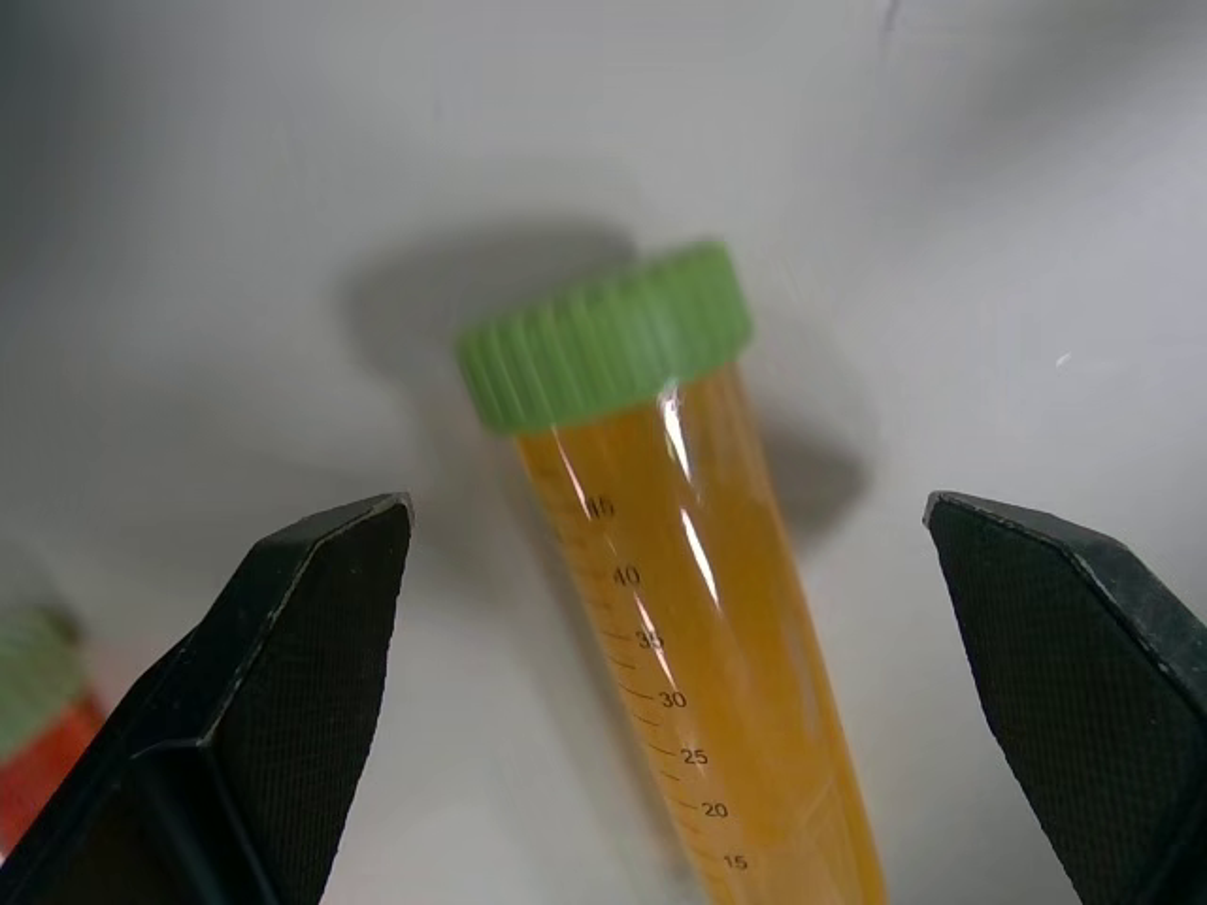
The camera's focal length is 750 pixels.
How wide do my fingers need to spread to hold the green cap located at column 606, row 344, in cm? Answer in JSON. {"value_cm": 1.5}
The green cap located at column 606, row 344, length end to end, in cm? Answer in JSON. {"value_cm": 3.5}
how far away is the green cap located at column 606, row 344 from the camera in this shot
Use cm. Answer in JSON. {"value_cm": 8.3}
